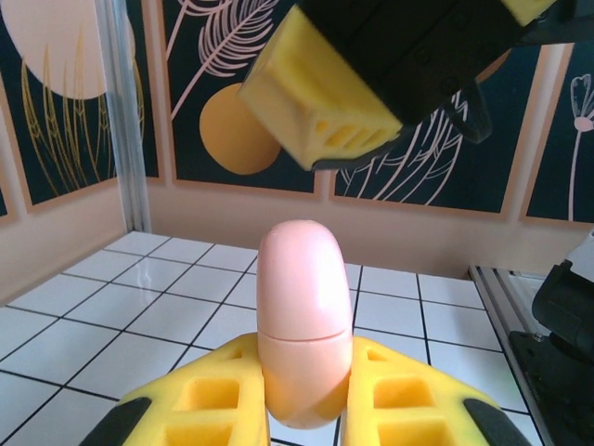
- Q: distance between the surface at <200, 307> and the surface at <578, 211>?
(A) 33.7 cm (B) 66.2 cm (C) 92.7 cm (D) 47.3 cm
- B
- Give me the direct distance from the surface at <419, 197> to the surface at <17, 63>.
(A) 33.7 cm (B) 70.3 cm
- B
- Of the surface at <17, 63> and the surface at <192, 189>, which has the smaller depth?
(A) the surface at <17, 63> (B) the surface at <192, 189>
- A
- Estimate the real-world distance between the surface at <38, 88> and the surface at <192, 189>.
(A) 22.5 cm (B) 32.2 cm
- B
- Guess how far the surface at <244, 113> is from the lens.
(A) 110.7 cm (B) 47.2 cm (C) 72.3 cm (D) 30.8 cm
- C
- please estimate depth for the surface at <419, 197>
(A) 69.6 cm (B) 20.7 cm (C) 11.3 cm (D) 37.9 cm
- A
